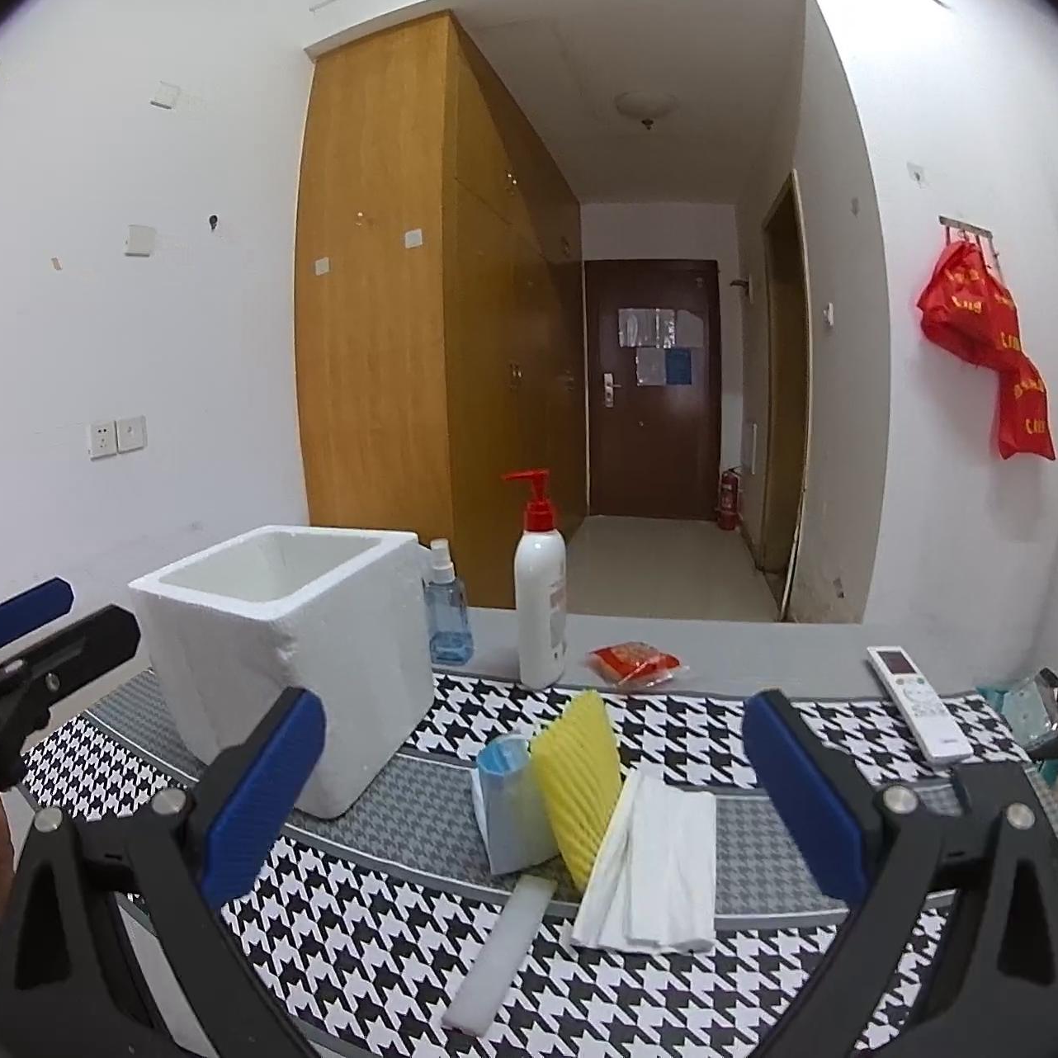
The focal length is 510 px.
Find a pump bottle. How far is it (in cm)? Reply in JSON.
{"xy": [540, 597], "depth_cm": 43.8}
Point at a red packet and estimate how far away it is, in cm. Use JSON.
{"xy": [635, 663], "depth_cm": 45.8}
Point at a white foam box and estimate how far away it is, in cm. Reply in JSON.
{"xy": [293, 646], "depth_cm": 26.1}
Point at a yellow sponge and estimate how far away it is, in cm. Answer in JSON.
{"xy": [578, 778], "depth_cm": 23.4}
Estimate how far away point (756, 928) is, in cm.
20.2
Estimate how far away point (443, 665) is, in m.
0.511
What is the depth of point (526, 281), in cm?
215.0
